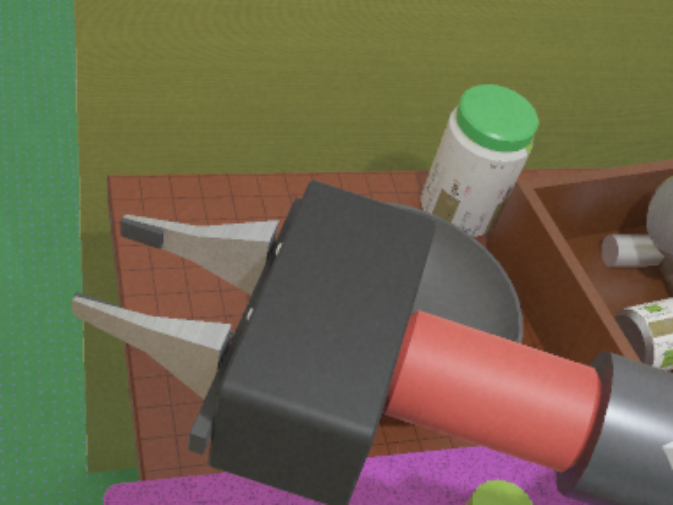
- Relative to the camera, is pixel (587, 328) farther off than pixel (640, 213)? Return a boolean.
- False
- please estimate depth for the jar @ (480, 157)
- Approx. 71.0 centimeters.
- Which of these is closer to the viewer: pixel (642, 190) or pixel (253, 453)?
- Pixel (253, 453).
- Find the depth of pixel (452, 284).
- Approx. 72.5 centimeters.
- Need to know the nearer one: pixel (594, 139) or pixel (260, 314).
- Pixel (260, 314).
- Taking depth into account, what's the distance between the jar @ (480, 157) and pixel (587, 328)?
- Approx. 15.0 centimeters.
